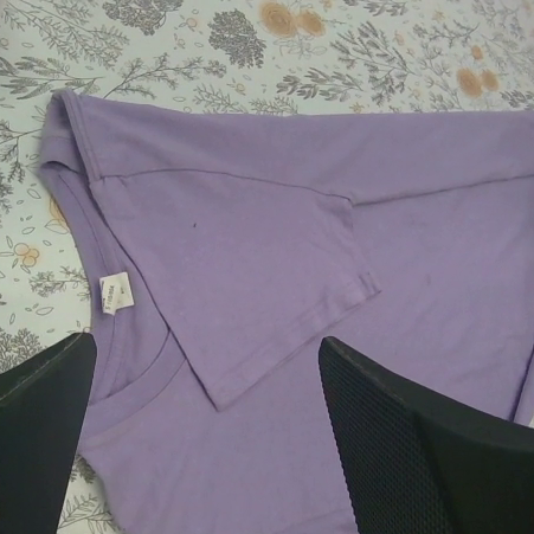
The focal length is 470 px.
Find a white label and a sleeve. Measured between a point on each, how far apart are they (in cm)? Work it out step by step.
White label: pixel (115, 287), depth ≈ 32.7 cm
Sleeve: pixel (367, 159), depth ≈ 45.3 cm
Offset across the image ≈ 25.5 cm
Depth offset = 45.3 − 32.7 = 12.6 cm
Straight-line distance = √(offset across the image² + depth offset²) = √(25.5² + 12.6²) = 28.4 cm
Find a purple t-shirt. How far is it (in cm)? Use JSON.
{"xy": [423, 239], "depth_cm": 45.9}
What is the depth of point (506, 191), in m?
0.528
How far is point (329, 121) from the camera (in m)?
0.448
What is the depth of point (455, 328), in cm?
45.1
